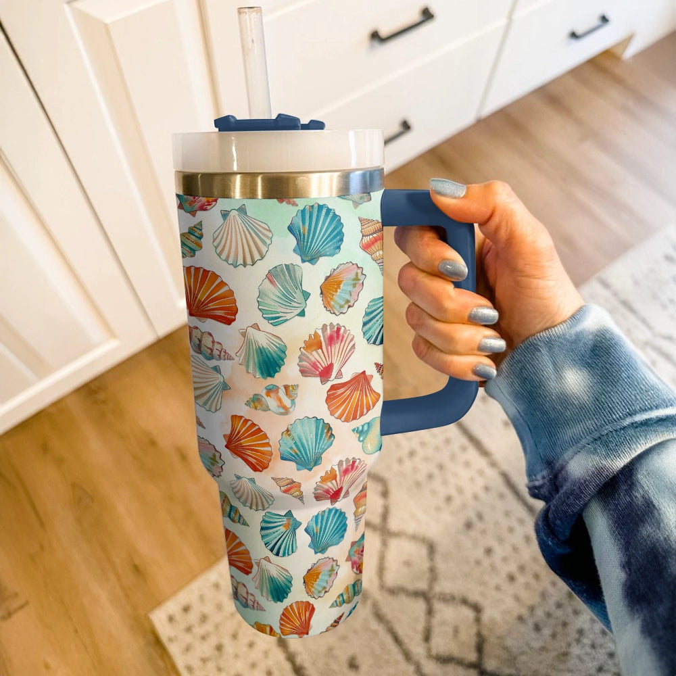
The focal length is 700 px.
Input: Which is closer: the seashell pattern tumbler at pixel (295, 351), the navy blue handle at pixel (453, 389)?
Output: seashell pattern tumbler
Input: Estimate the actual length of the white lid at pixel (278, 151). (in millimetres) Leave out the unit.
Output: 93
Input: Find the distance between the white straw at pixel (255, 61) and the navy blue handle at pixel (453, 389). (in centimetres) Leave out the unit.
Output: 21.1
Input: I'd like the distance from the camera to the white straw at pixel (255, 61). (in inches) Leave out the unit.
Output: 13.6
